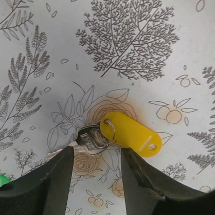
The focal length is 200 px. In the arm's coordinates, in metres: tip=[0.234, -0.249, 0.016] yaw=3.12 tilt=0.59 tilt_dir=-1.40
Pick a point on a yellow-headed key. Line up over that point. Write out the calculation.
Yellow-headed key: at (130, 132)
Where the gripper would land: (97, 146)
Offset right in the image ~ 0.026 m
Offset up in the image ~ 0.015 m
Image right, in the arm's axes = (cos(yaw), sin(yaw)) = (cos(3.12), sin(3.12)) = (-1.000, 0.022)
Image up, in the arm's axes = (-sin(yaw), cos(yaw)) = (-0.022, -1.000)
Move = offset right * image right + offset up * image up = 0.026 * (-1.000, 0.022) + 0.015 * (-0.022, -1.000) = (-0.026, -0.014) m
Target = tip + move = (0.234, -0.249) + (-0.026, -0.014) = (0.208, -0.263) m
Distance to move = sqrt((-0.026)**2 + (-0.014)**2) = 0.030 m
Lined up already (within 0.02 m)? 0.030 >= 0.02, so no
